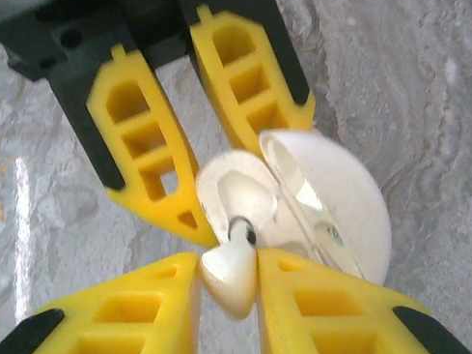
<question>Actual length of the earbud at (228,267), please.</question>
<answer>0.019 meters or so.</answer>
